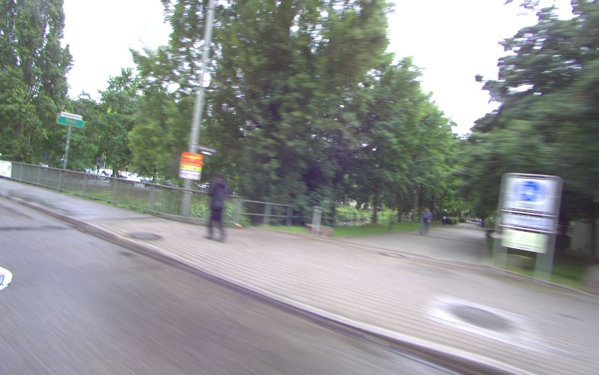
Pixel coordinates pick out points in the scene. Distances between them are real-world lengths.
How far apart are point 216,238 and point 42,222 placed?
4.26 metres

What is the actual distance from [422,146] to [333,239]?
1625 cm

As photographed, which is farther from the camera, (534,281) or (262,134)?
(262,134)

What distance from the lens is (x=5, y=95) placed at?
90.2 feet

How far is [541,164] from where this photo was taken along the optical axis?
31.5 ft

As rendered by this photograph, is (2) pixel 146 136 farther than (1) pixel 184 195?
Yes

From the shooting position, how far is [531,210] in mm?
6998

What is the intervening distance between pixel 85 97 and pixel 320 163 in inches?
1336

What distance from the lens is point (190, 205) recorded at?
1066 cm

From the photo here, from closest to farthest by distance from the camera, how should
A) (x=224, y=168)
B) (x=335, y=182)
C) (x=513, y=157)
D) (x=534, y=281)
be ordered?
(x=534, y=281) → (x=513, y=157) → (x=224, y=168) → (x=335, y=182)

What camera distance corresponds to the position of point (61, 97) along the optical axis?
32881 millimetres

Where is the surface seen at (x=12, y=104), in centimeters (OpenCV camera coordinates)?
(-2567, -778, 2738)

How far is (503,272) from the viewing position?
26.5 ft

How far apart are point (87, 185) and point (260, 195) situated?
7.08m

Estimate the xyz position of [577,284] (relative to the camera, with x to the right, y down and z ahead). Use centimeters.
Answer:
(754, 231, 838)

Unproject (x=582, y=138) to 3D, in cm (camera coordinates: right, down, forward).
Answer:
(660, -129, 722)

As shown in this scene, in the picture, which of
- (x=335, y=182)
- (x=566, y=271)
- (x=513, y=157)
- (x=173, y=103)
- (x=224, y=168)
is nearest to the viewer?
(x=566, y=271)

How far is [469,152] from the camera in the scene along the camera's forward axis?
12.2 metres

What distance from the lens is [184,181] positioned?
12108 millimetres

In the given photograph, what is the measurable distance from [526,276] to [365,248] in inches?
163

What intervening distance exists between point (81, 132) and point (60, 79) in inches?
219

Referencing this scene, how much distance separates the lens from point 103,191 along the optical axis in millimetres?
12012
